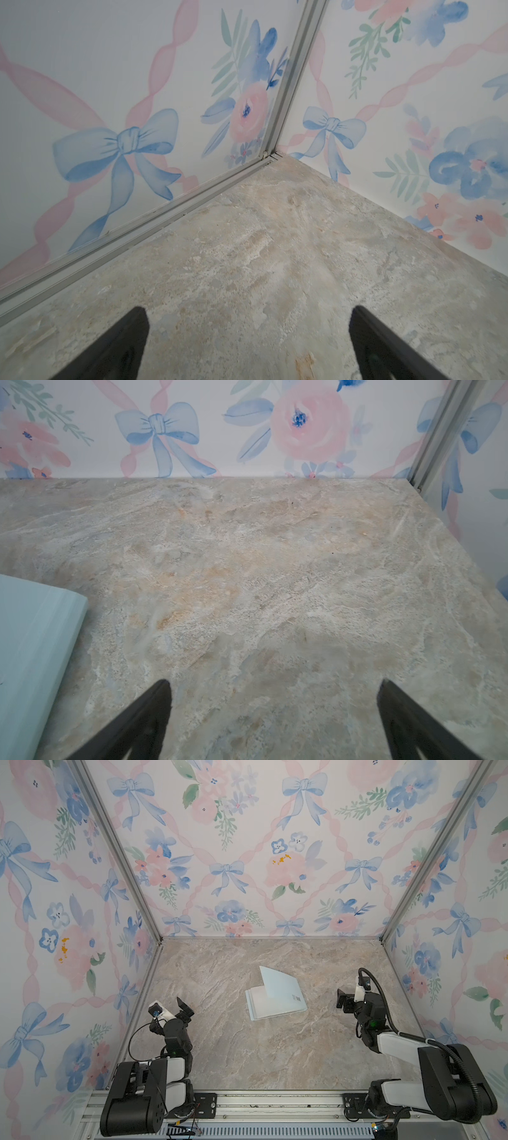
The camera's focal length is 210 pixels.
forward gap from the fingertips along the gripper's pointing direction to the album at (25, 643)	6.9 cm
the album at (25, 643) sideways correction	Left: 21.1 cm
